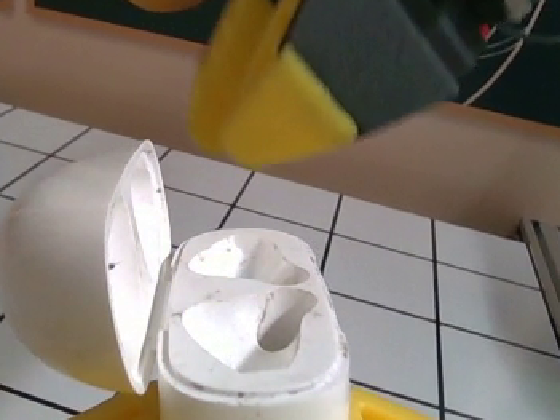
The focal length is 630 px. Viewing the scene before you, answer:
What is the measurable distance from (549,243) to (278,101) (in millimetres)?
593

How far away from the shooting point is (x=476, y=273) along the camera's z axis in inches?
23.84

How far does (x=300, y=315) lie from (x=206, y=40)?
692 mm

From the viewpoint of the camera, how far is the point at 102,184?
0.071 metres

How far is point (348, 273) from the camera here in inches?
22.02

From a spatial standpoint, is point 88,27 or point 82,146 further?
point 88,27

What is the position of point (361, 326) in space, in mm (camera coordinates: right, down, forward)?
(62, 90, 497)

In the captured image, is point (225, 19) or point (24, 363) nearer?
point (225, 19)

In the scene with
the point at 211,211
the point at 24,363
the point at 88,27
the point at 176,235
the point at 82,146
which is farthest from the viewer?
the point at 88,27

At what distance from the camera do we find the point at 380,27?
0.577ft

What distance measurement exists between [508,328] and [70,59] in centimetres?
58.1

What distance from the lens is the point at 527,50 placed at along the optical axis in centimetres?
66.9

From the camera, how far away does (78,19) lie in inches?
29.42

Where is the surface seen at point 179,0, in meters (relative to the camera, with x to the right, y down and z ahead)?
(-0.116, -0.241, 0.715)

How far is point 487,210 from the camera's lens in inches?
29.38

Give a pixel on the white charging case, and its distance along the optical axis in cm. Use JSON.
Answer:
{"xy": [252, 414], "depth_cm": 5.8}

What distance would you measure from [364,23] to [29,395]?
30.4 cm

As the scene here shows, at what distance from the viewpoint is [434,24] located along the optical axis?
0.187 metres
